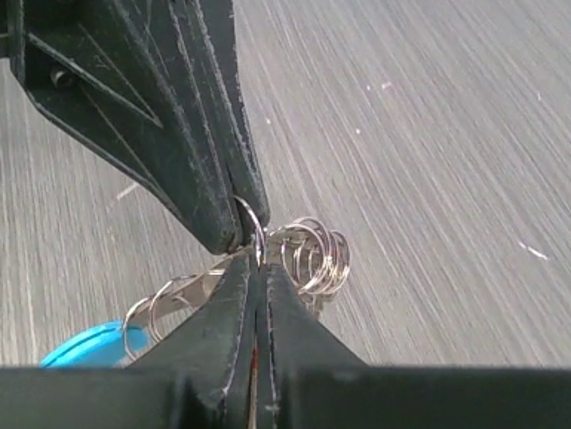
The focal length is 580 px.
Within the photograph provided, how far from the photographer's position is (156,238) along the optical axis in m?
0.380

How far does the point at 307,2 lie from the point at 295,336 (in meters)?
0.519

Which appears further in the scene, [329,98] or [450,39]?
[450,39]

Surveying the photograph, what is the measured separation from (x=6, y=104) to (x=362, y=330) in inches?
12.08

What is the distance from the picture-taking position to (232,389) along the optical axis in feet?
0.230

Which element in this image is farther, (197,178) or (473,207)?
(473,207)

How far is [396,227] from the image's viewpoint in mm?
416

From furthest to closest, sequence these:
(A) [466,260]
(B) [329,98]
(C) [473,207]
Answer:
(B) [329,98] > (C) [473,207] > (A) [466,260]

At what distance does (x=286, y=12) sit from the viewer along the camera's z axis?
21.54 inches

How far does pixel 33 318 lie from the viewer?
1.100 feet

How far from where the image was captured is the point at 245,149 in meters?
0.155

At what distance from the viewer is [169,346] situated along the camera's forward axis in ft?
0.292

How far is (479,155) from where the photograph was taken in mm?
474

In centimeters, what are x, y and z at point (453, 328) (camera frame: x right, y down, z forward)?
(10.7, 7.3, 37.6)

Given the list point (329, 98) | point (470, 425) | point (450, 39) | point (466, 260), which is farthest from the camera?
point (450, 39)

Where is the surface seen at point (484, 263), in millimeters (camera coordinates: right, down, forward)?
(139, 34, 411)

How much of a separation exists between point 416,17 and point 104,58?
1.565 ft

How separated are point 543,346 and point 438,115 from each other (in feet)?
0.683

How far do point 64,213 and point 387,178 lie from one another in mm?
234

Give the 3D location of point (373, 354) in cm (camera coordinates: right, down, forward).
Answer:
(5.3, 8.5, 35.7)

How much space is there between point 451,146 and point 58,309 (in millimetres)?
321

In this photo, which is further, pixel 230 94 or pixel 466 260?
pixel 466 260

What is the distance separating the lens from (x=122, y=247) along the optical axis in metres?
0.373
